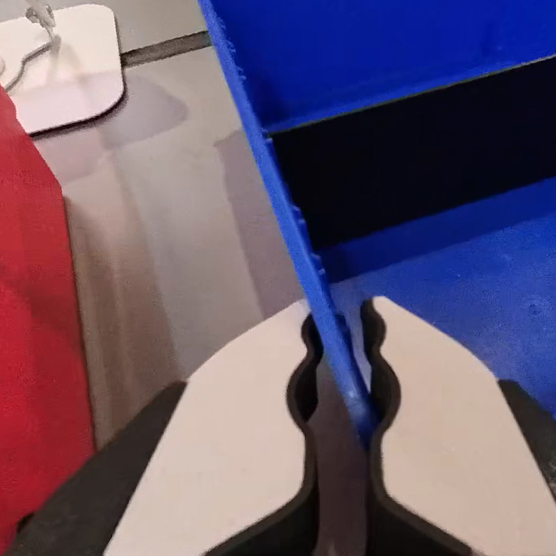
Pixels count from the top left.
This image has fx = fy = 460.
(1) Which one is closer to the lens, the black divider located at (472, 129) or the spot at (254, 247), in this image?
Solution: The black divider located at (472, 129), it seems.
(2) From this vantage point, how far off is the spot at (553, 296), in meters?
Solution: 0.206 meters.
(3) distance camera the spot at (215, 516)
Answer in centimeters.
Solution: 6.6 centimeters.
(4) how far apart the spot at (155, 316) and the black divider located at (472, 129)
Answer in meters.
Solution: It's about 0.180 meters.
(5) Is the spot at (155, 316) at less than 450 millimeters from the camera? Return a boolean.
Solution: true
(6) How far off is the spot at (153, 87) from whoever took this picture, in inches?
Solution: Close to 15.0 inches.
